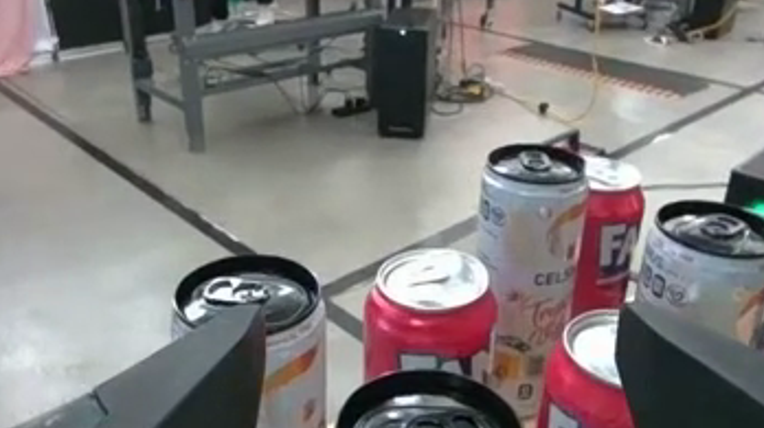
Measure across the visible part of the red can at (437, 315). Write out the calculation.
Actual size ≈ 6.0 cm
Opposite edges: (365, 314), (495, 316)
Apparent size = √((495 − 365)² + (316 − 314)²) = 130 px
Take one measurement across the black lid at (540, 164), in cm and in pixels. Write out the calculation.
Actual size ≈ 5.1 cm
Opposite edges: (488, 164), (582, 164)
Apparent size = 582 − 488 = 94 px
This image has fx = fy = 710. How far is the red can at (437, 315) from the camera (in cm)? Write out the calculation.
Distance from the camera = focal length × actual size / apparent size = 710 × 6.0 / 130 = 32.8 cm
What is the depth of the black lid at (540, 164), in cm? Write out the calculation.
Distance from the camera = focal length × actual size / apparent size = 710 × 5.1 / 94 = 38.5 cm
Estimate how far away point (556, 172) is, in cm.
37.4
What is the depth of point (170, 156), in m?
3.460
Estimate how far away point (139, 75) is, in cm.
385.4
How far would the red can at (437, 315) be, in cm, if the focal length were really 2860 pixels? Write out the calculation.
Distance from the camera = focal length × actual size / apparent size = 2860 × 6.0 / 130 = 132.0 cm
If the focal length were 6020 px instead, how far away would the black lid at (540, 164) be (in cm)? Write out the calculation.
Distance from the camera = focal length × actual size / apparent size = 6020 × 5.1 / 94 = 326.6 cm
